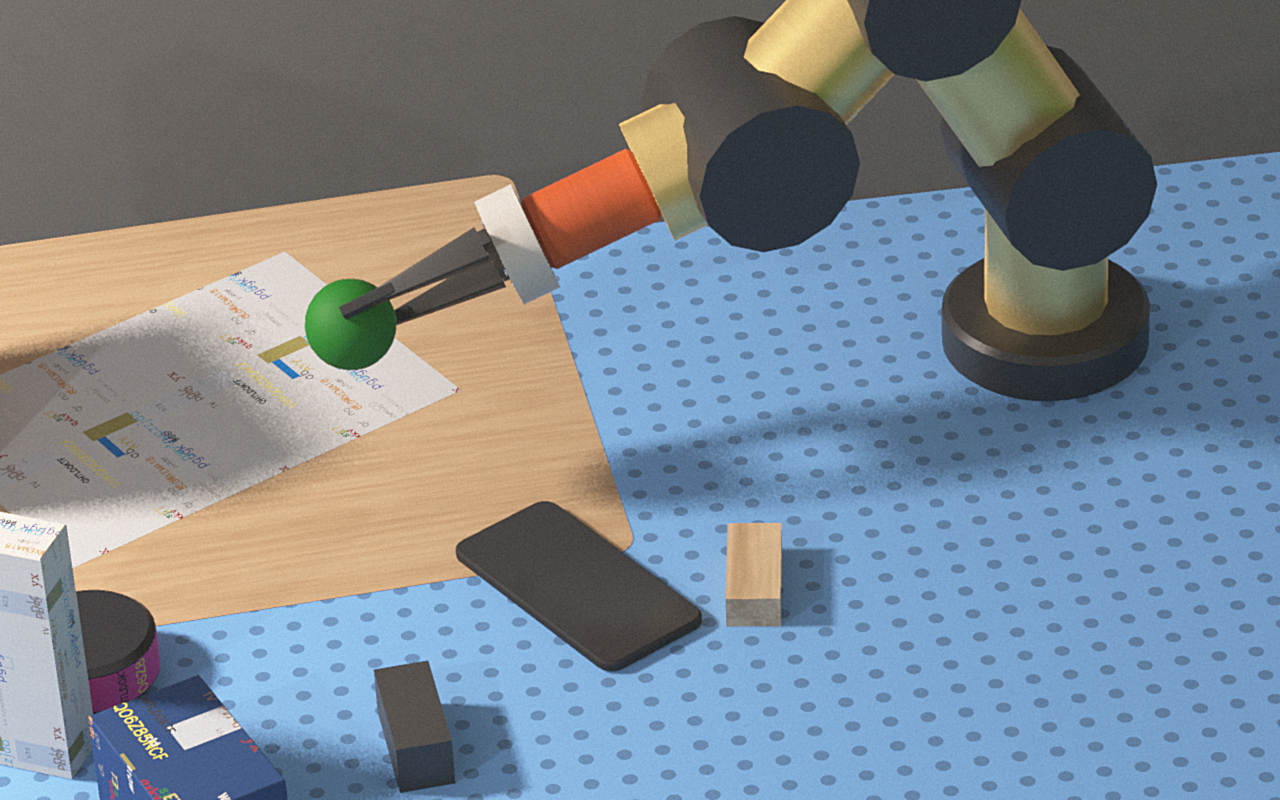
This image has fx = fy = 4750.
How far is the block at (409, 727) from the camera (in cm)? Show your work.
Actual span ~ 3.7 cm
Edges: (384, 734), (445, 718)
Span in pixels = sqrt((445 - 384)**2 + (734 - 718)**2) = 63 px
Distance = focal length * actual span / span in pixels = 4750 * 3.7 / 63 = 279.0 cm
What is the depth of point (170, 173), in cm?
359.1
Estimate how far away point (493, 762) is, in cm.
279.5
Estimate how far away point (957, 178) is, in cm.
369.7
